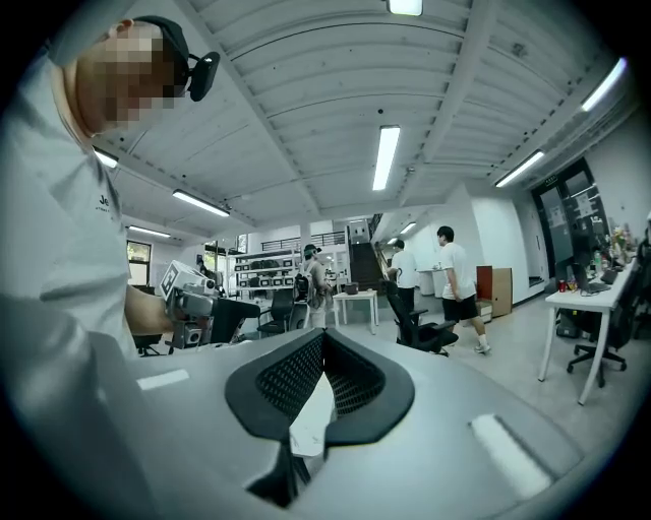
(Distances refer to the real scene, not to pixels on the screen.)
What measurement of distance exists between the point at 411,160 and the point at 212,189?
3628 mm

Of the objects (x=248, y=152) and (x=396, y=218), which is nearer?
(x=248, y=152)

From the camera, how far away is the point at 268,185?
265.0 centimetres

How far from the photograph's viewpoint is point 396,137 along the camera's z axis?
4.160 feet

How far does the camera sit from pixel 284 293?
9.180 ft

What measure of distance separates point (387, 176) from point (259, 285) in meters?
3.59

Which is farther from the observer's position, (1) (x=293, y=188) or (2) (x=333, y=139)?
(1) (x=293, y=188)

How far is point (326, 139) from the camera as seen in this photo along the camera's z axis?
175.8cm

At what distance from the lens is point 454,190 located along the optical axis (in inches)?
111.75

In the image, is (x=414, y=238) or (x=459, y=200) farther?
(x=414, y=238)

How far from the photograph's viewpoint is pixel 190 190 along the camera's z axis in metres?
2.20

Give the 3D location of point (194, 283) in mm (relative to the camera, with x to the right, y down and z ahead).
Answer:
(-256, 60, 244)

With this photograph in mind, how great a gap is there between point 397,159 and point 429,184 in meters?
1.31

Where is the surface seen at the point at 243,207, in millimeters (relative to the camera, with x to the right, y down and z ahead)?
(-1989, -1100, 3363)

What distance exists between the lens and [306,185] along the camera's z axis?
9.137 feet

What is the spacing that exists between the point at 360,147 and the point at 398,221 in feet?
11.22

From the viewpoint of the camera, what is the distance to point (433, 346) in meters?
1.16

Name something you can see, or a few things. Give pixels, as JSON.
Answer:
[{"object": "office", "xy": [459, 280]}]
